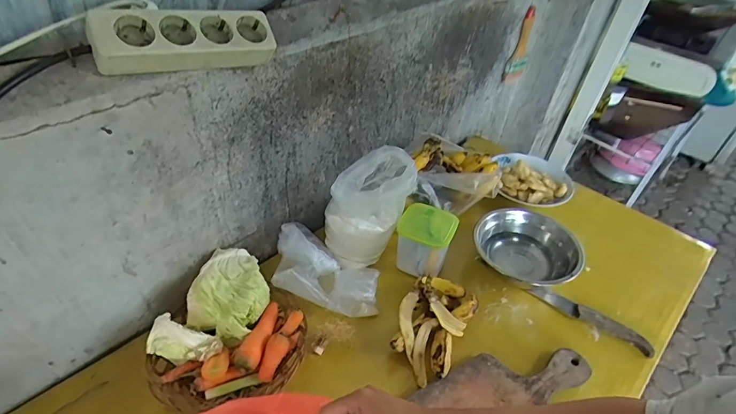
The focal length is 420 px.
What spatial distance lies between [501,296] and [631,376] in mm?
224

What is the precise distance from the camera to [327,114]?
72.1 centimetres

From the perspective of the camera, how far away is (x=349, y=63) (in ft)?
2.296

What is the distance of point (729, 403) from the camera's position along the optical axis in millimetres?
294

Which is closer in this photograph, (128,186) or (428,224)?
(128,186)

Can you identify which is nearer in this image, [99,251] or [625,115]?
[99,251]

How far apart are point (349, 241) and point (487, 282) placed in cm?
28.8

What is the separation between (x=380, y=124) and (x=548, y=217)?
1.269 feet

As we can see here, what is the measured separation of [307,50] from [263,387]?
0.492 m

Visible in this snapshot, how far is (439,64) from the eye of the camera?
0.899m

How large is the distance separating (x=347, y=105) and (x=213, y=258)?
13.68 inches

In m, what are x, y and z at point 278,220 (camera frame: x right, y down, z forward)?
(-0.167, 0.025, 0.776)

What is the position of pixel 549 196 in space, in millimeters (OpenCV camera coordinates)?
(405, -25, 932)

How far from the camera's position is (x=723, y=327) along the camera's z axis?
1639 mm

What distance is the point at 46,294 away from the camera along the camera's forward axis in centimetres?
52.3

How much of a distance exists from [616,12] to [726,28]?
651 millimetres

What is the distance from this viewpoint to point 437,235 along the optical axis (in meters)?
0.721

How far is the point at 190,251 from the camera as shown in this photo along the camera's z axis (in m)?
0.661

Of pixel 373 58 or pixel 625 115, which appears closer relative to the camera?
pixel 373 58

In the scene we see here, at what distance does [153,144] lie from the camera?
0.519 metres

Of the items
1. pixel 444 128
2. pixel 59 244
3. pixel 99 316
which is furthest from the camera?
pixel 444 128

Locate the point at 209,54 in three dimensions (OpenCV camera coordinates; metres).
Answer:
(-0.189, -0.183, 0.498)

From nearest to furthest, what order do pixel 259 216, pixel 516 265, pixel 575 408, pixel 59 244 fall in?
1. pixel 575 408
2. pixel 59 244
3. pixel 259 216
4. pixel 516 265
